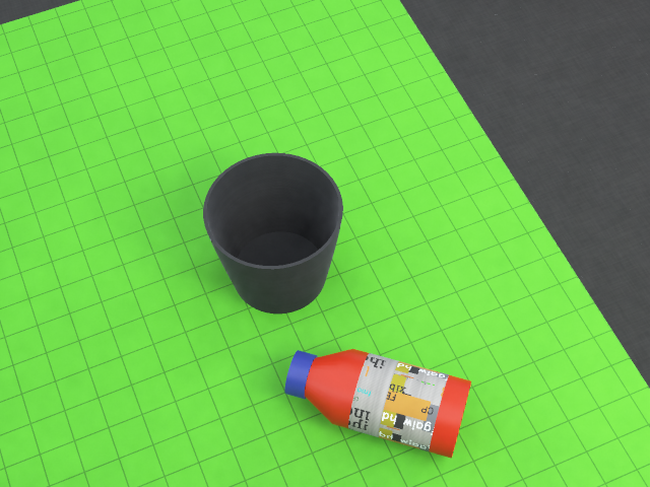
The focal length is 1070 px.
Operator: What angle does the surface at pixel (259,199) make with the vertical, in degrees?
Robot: 9°
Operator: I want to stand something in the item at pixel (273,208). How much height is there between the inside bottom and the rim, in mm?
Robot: 79mm
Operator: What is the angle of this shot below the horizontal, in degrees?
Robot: 58°
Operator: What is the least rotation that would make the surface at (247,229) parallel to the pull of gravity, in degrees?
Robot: 9°
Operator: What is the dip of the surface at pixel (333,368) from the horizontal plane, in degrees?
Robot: 29°
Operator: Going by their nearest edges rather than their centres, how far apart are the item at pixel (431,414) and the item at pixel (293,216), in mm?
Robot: 40mm
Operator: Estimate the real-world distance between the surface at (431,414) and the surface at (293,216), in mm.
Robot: 191mm
